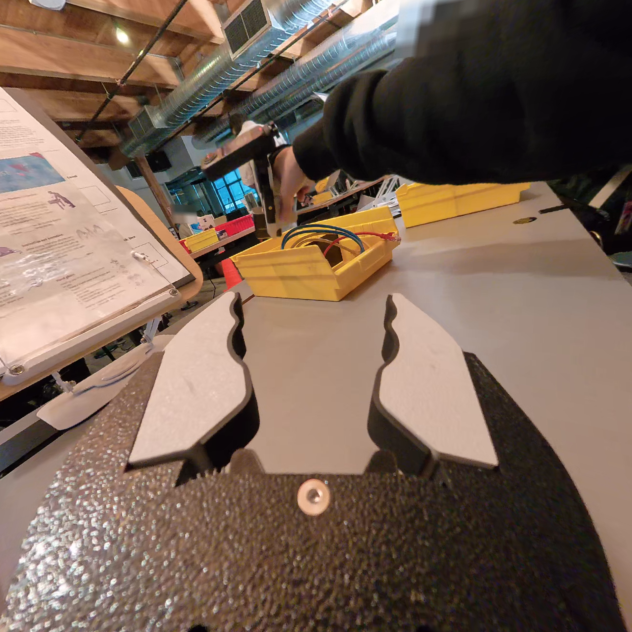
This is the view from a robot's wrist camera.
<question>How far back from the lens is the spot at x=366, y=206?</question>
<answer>1399 millimetres</answer>
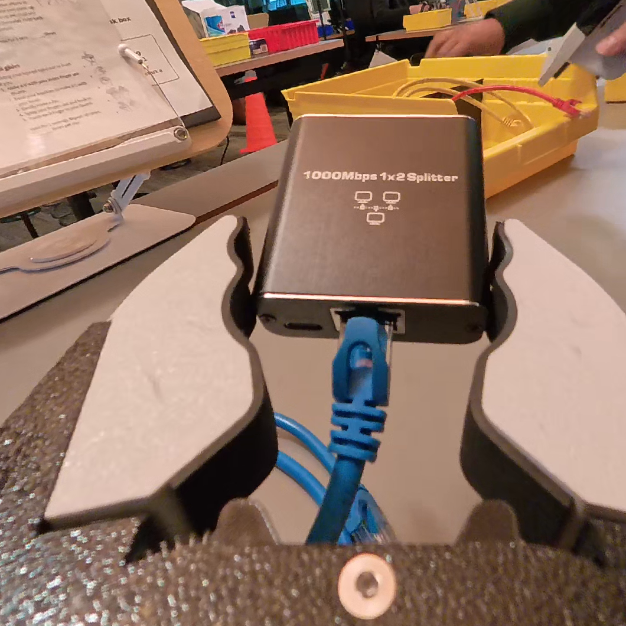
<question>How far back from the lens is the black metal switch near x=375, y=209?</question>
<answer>116 millimetres</answer>
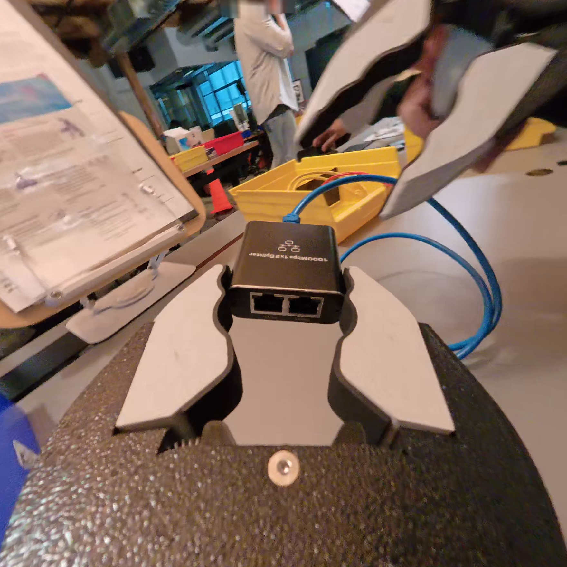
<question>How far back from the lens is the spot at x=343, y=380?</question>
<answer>69 millimetres</answer>
